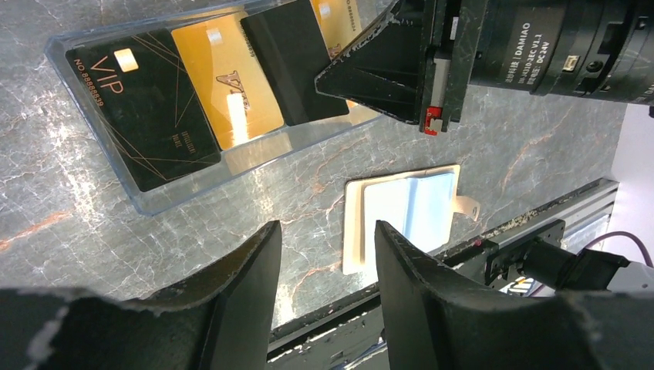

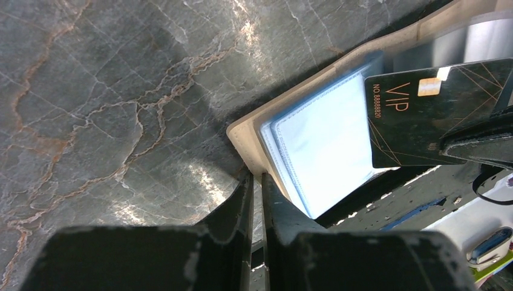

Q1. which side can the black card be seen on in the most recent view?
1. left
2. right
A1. 2

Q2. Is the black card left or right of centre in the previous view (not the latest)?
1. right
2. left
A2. 2

